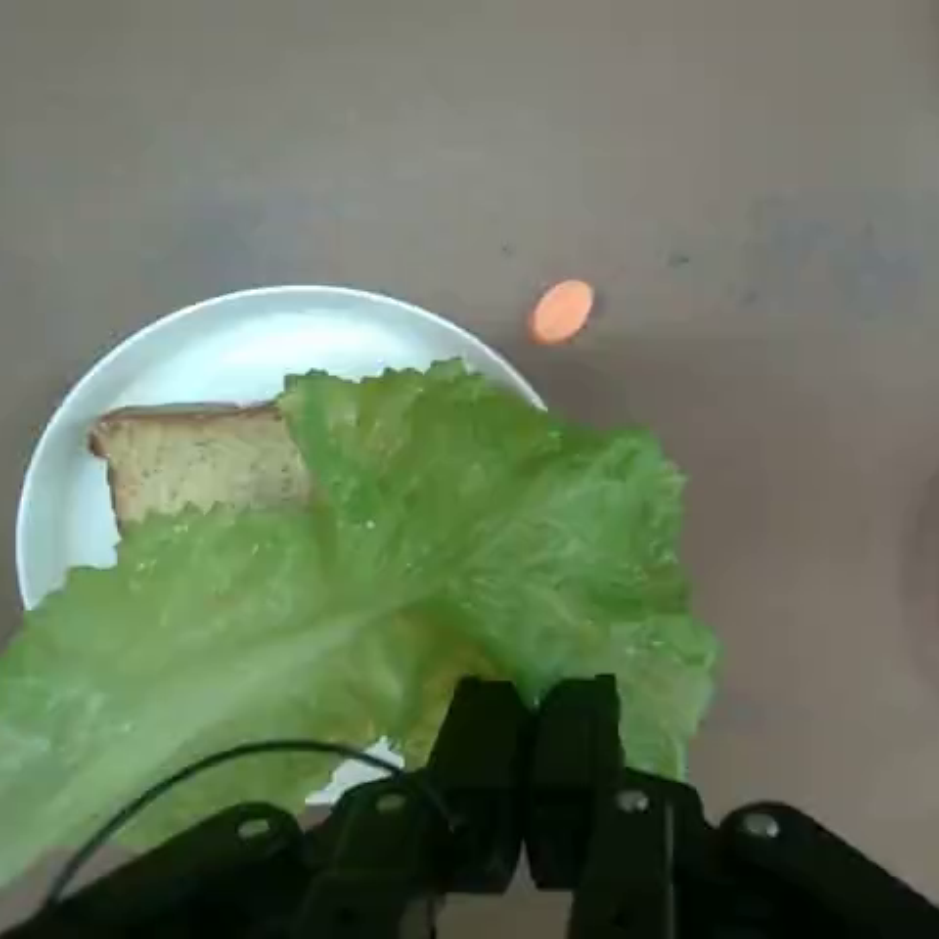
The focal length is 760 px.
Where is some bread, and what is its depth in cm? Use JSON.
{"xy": [177, 454], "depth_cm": 23.6}
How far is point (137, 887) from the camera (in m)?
0.087
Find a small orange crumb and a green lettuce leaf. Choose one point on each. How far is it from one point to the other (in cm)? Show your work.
Small orange crumb: pixel (564, 312), depth ≈ 27.2 cm
Green lettuce leaf: pixel (337, 630), depth ≈ 14.6 cm
Gap in the image plane ≈ 9.8 cm
Depth gap = 27.2 - 14.6 = 12.6 cm
Straight-line distance = √(gap in the image plane² + depth gap²) = √(9.8² + 12.6²) = 16.0 cm
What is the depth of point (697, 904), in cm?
9.6
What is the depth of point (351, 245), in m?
0.255
